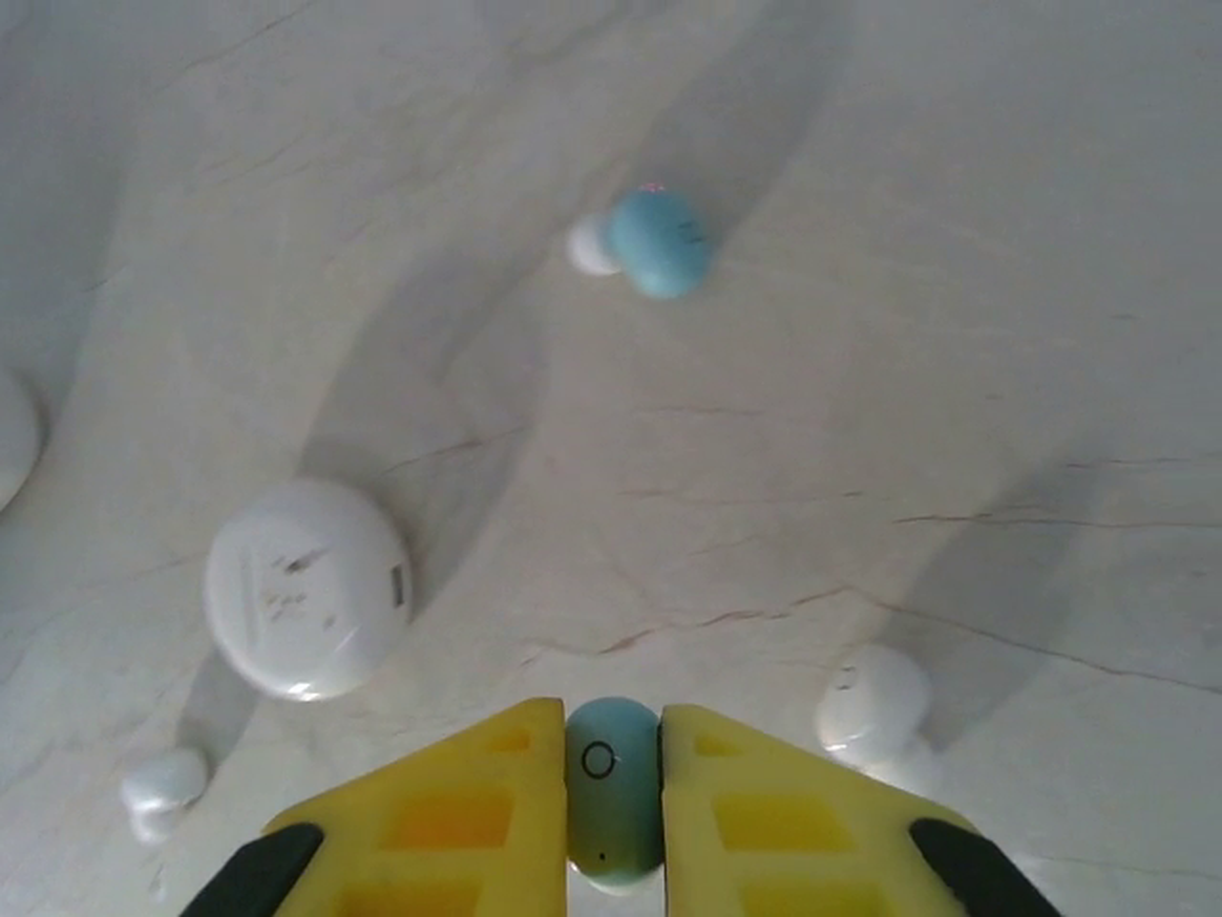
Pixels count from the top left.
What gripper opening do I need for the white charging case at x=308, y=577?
48 mm.

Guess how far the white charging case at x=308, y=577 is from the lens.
157 mm.

